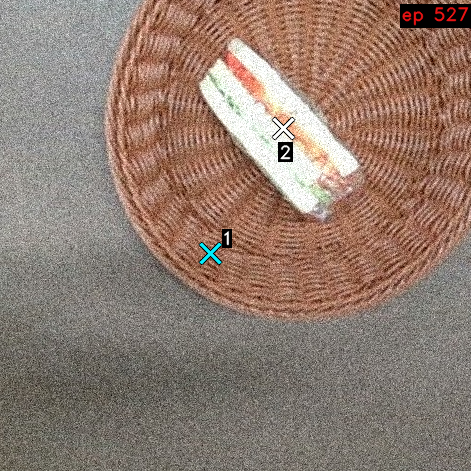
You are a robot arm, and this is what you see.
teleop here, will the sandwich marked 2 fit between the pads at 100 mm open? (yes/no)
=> yes
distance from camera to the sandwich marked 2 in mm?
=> It's 493 mm away.
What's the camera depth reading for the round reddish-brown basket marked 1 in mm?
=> Its depth is about 590 mm.
